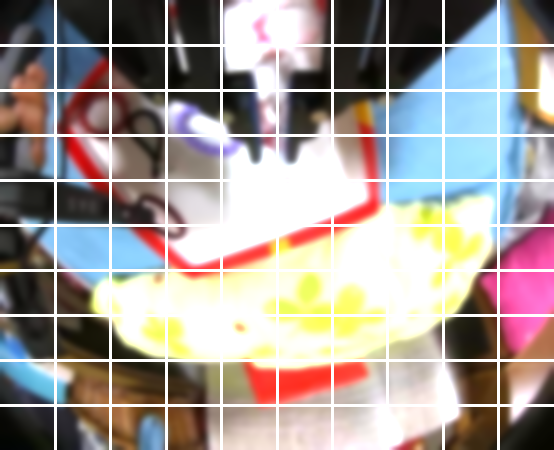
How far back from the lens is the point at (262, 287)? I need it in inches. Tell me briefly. Roughly 9.1 inches from the viewpoint.
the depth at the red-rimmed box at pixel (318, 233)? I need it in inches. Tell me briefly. 9.2 inches or so.
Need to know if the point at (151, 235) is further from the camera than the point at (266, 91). Yes
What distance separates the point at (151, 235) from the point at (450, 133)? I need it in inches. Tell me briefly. About 14.8 inches.
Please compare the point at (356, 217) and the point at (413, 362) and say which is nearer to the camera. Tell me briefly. That's the point at (356, 217).
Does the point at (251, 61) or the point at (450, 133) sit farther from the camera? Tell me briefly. The point at (450, 133) sits farther back.
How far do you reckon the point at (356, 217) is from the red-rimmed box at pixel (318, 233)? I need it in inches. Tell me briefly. Around 1.8 inches, point to point.
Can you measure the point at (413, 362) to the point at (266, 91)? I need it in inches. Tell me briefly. I get 34.4 inches.
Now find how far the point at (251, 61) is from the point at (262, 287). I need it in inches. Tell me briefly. 8.7 inches
